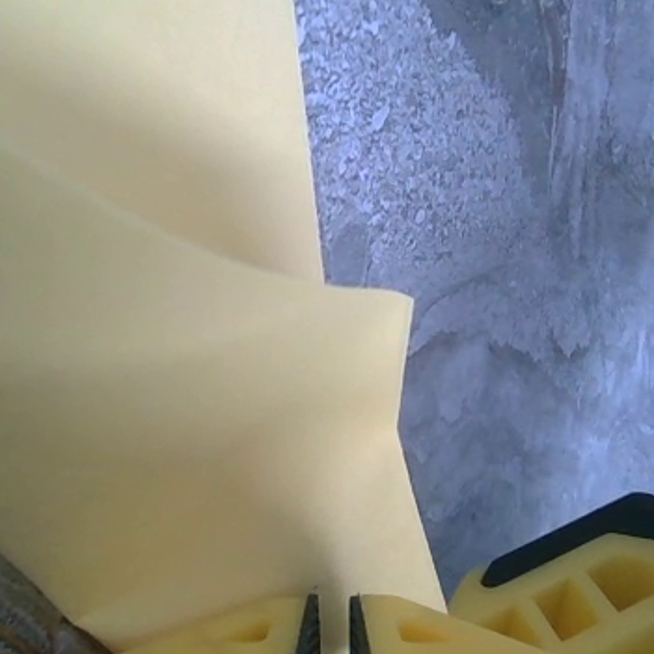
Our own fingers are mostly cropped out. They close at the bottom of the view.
The left/right displacement of the yellow paper sheet at [17, 218] relative to the tool tip is 26 mm to the left.
In image space, the end effector points at the yellow paper sheet at [17, 218] after moving up.
